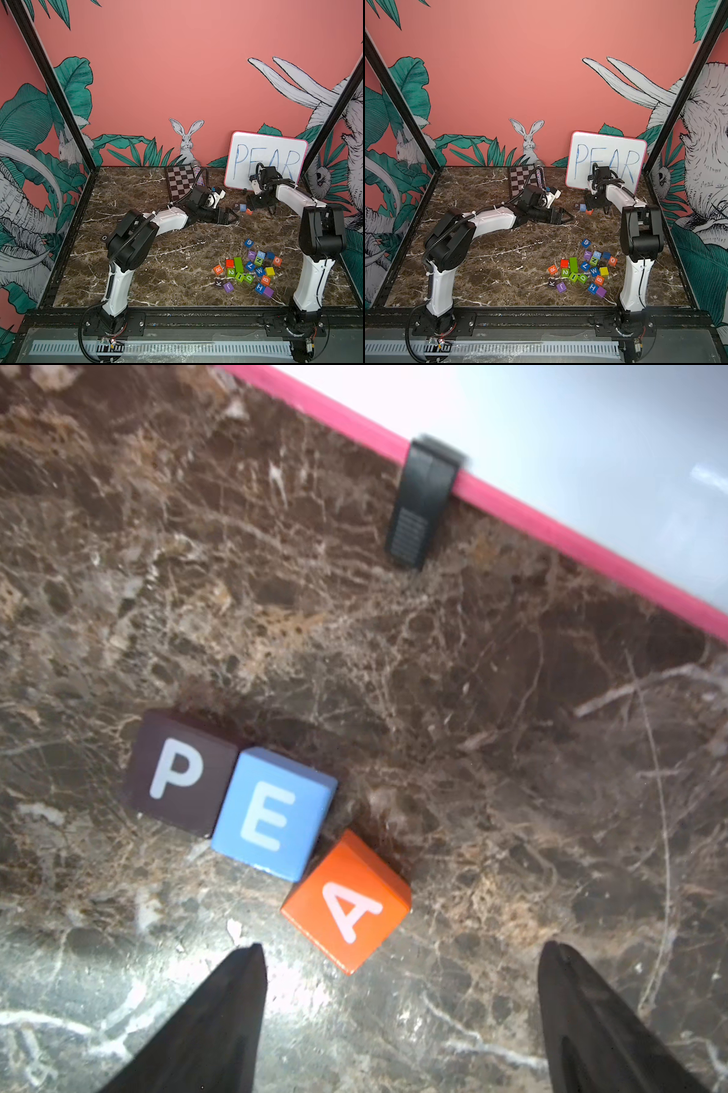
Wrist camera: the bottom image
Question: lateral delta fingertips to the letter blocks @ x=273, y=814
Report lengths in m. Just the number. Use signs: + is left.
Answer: 0.038

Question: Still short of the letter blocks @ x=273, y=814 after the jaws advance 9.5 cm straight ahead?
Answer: nope

